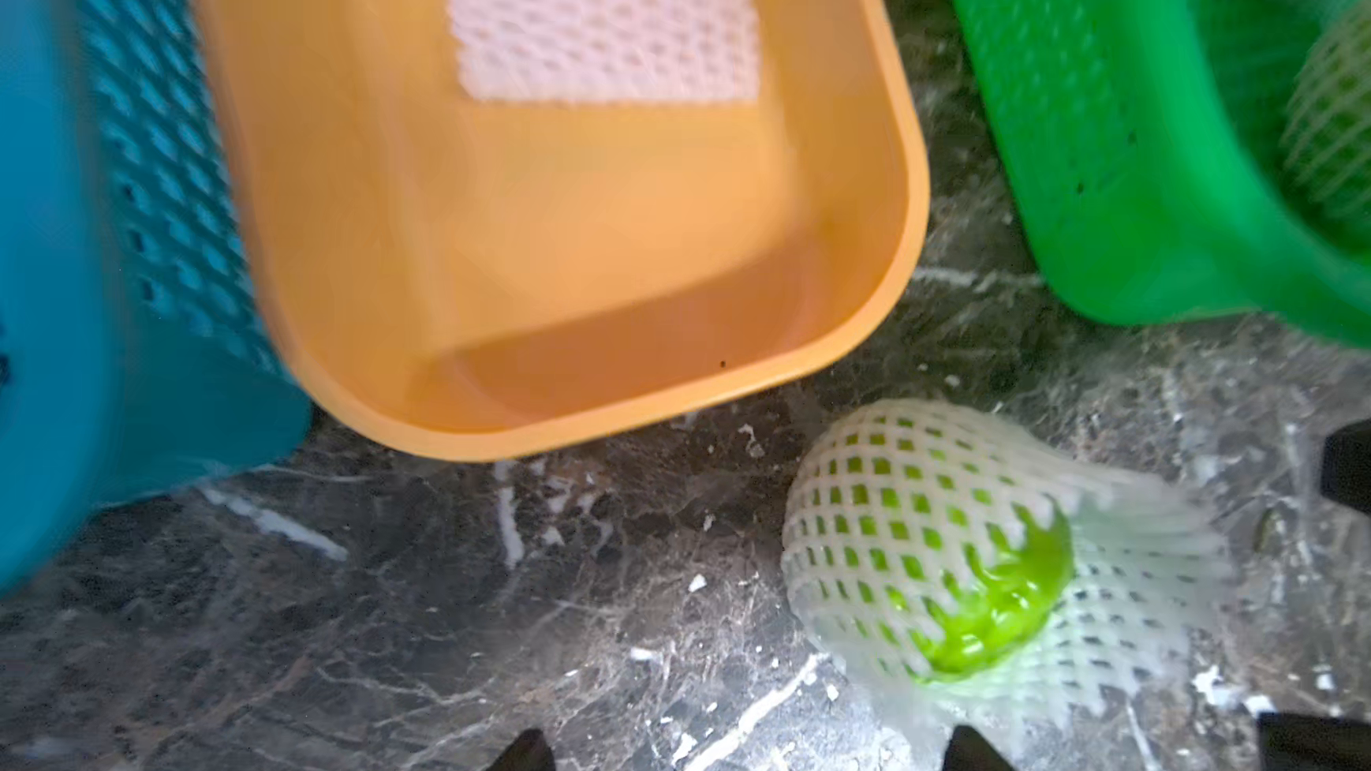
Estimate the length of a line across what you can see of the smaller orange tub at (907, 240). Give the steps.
Physical size ≈ 15.8 cm
Edge pixels: (240, 229), (925, 229)
Size in pixels = 925 - 240 = 685 px
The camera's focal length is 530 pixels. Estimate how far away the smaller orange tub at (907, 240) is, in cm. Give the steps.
Depth = focal length * physical size / size in pixels = 530 * 15.8 / 685 = 12.2 cm
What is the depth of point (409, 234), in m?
0.18
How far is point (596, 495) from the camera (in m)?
0.19
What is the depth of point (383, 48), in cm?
18.8
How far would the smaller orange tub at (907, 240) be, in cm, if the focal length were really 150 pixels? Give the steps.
Depth = focal length * physical size / size in pixels = 150 * 15.8 / 685 = 3.5 cm
